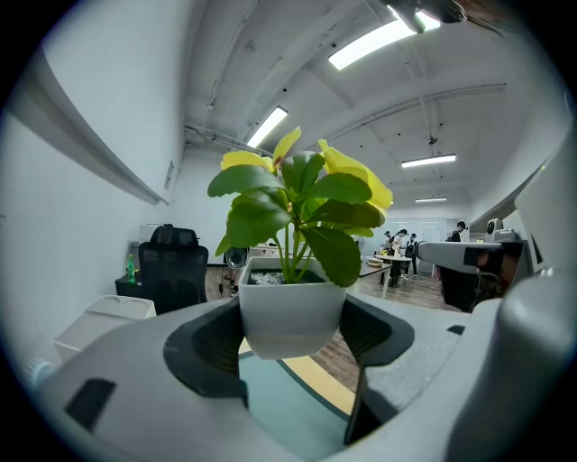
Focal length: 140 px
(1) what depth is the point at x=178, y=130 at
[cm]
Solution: 178.2
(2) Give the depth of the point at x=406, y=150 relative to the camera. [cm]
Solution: 289.6
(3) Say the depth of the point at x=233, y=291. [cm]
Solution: 215.2
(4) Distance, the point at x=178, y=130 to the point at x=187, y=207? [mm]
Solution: 1822
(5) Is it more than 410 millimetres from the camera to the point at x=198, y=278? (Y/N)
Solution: Y.
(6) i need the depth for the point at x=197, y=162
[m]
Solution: 3.006
